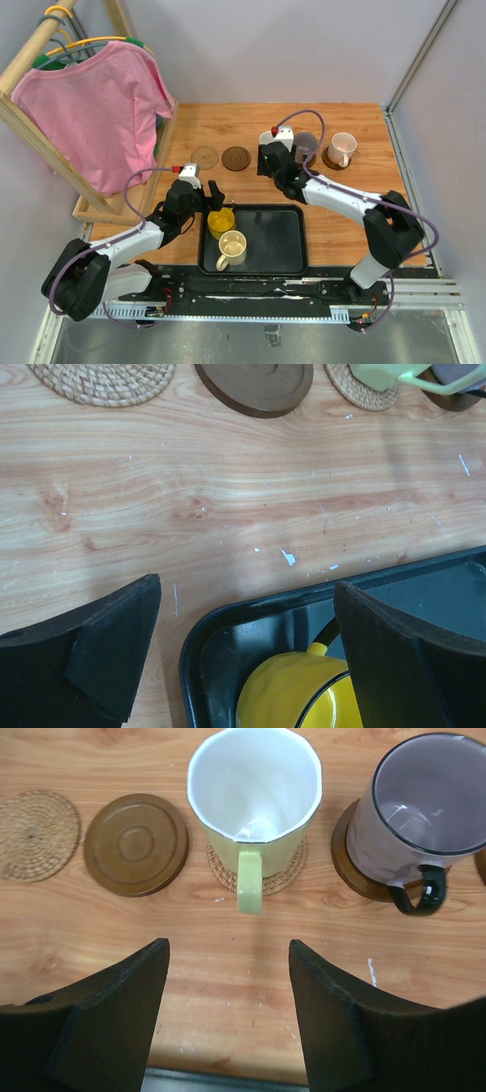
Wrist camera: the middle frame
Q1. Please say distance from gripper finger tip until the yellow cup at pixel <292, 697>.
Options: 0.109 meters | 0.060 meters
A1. 0.060 meters

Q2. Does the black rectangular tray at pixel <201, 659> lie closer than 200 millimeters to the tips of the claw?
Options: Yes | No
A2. Yes

